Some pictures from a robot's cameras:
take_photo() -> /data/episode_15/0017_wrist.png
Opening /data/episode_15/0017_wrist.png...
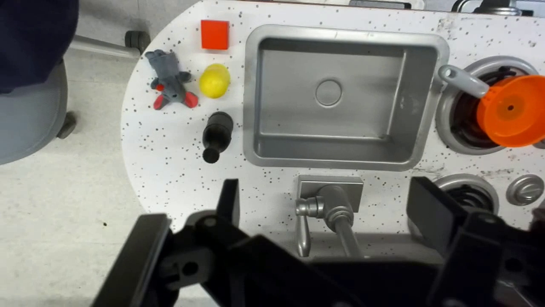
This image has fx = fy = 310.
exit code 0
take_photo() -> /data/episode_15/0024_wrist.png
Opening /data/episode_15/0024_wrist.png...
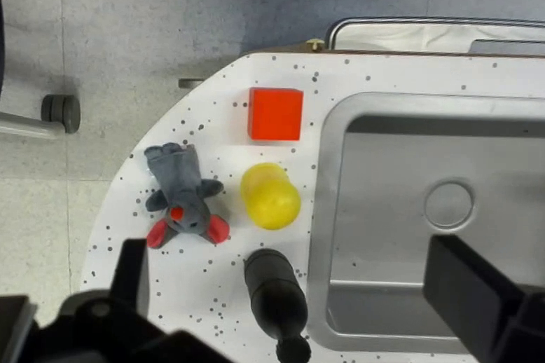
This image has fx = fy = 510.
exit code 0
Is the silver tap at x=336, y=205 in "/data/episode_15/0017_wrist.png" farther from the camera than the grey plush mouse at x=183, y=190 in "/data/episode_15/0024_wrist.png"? yes
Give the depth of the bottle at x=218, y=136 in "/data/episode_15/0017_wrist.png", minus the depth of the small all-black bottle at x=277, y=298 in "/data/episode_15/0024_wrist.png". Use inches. 2.0 inches
